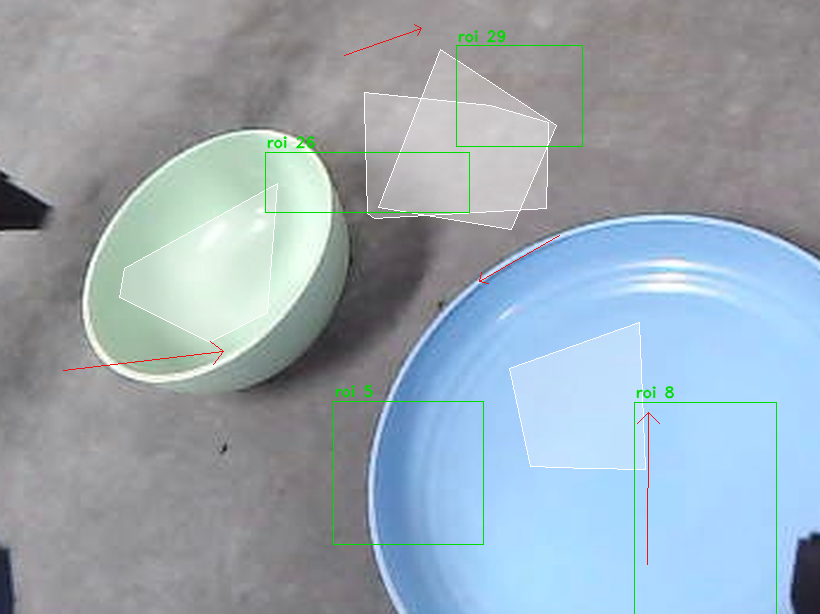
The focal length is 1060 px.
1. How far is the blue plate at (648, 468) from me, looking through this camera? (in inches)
15.7 in
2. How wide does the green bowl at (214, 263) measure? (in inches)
5.3 in
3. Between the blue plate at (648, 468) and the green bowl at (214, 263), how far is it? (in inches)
10.3 in
